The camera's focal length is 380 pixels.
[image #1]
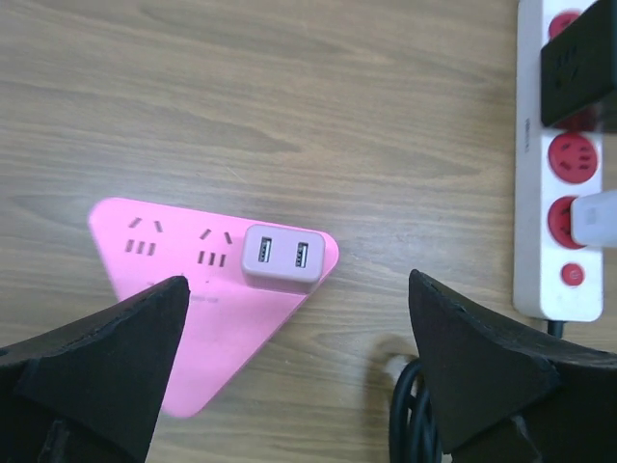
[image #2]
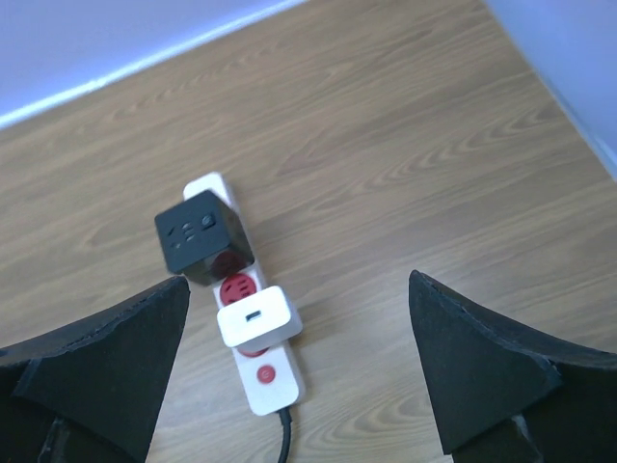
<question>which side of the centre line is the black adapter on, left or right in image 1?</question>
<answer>Right</answer>
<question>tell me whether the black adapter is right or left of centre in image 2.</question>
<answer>Left</answer>
